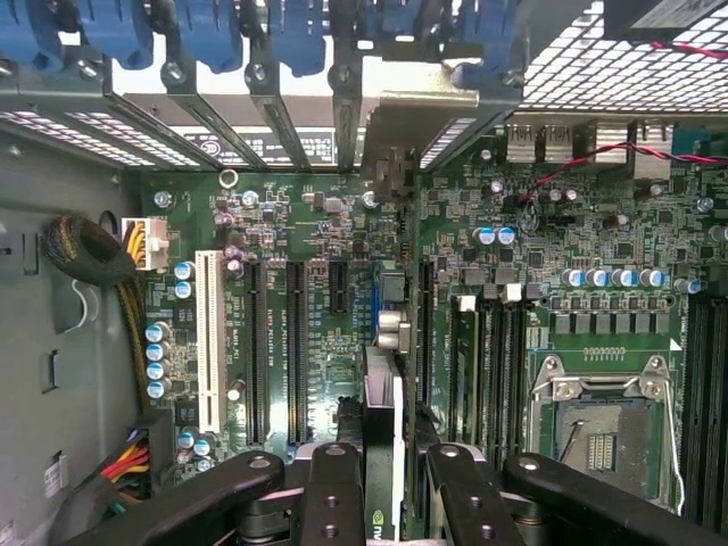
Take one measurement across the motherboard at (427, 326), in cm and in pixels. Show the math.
Real span ~ 27.6 cm
Edges: (146, 317), (688, 336)
Apparent span = sqrt((688 - 146)**2 + (336 - 317)**2) = 542 px
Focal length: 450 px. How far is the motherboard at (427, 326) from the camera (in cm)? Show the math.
Distance = focal length * real span / apparent span = 450 * 27.6 / 542 = 22.9 cm
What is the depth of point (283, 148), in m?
0.172
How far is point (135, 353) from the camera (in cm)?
21.3
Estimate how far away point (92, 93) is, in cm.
10.7
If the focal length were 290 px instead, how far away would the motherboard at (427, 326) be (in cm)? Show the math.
Distance = focal length * real span / apparent span = 290 * 27.6 / 542 = 14.8 cm
